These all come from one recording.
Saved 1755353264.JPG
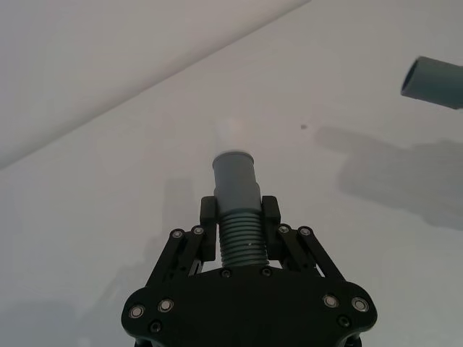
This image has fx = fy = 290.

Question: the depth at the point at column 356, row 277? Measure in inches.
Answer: Approximately 8.4 inches

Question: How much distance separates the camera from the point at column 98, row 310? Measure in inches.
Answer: Approximately 8.8 inches

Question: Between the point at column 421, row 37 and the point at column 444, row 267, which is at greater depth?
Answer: The point at column 421, row 37

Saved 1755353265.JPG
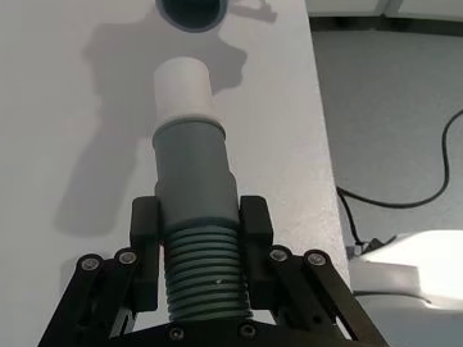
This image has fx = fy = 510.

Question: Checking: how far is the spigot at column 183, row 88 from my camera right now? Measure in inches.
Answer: Approximately 7.0 inches

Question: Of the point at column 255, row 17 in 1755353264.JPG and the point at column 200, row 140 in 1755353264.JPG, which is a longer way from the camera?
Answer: The point at column 255, row 17 in 1755353264.JPG

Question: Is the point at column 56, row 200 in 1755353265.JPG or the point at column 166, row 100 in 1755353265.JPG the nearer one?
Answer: The point at column 166, row 100 in 1755353265.JPG

